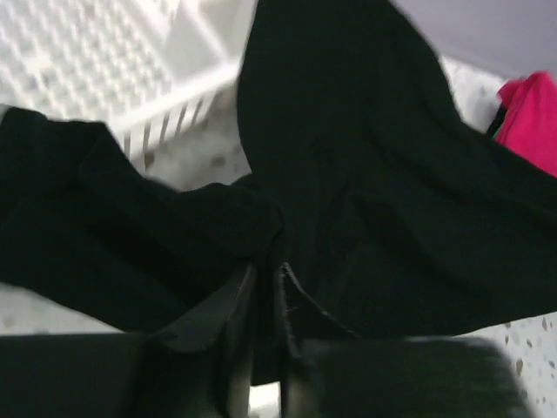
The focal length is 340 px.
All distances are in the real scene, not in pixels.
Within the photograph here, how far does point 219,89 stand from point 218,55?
2.40 inches

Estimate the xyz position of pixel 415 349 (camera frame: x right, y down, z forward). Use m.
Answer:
(0.013, 0.013, 0.033)

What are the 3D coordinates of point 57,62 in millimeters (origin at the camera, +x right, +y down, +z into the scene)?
(-236, -155, 349)

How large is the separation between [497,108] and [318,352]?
78.3cm

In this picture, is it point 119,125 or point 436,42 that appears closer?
point 119,125

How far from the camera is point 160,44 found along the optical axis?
38.5 cm

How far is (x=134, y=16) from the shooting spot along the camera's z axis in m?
0.388

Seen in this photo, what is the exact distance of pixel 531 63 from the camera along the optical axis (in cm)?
70.7

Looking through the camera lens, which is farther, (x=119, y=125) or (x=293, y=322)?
(x=119, y=125)

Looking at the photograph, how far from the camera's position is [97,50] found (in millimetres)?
369

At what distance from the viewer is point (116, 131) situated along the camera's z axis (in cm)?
22.7

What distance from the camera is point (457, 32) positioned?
62.5 cm

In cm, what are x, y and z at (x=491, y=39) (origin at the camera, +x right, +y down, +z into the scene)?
(39.7, -33.0, 64.3)

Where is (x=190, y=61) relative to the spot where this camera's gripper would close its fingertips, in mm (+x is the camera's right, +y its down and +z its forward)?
(-92, -185, 213)

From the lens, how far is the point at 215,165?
40.6cm

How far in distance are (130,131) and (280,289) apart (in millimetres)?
184

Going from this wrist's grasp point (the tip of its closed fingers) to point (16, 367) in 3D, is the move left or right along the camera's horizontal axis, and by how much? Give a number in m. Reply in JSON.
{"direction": "left", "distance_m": 0.017}

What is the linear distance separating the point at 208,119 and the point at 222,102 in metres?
0.039

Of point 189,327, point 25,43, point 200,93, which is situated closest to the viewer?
point 189,327

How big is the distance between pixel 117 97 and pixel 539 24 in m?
0.722

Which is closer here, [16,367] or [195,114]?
[16,367]

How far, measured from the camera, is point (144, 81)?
0.385 m

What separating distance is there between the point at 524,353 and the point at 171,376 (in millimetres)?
665

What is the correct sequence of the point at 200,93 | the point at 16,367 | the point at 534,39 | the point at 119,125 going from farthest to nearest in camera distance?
the point at 534,39 → the point at 200,93 → the point at 119,125 → the point at 16,367

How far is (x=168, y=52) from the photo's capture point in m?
0.383

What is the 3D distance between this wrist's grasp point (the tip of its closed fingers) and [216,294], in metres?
0.049

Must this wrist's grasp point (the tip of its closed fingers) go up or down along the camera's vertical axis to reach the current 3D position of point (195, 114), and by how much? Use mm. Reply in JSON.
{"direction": "up", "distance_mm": 126}
